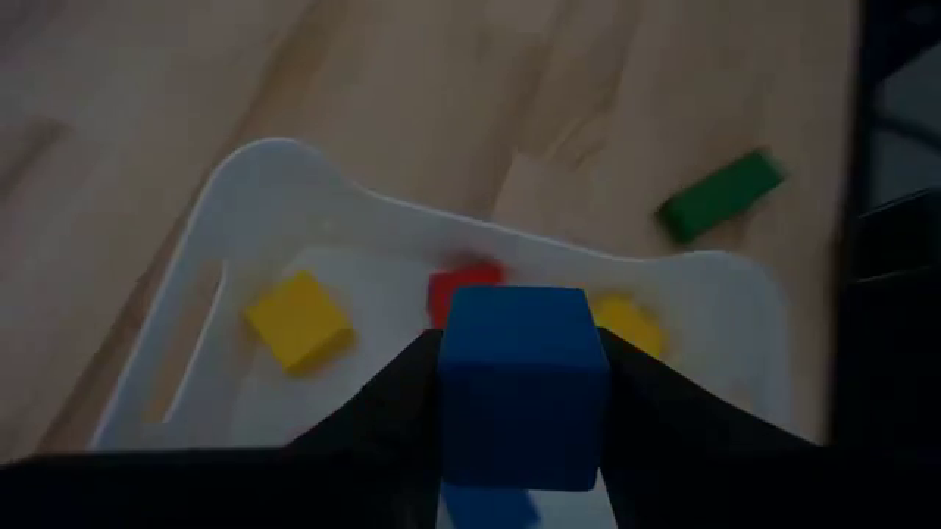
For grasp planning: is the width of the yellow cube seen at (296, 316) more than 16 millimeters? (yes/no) Yes
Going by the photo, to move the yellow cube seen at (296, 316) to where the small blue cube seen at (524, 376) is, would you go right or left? Right
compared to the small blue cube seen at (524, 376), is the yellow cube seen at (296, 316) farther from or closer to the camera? Farther
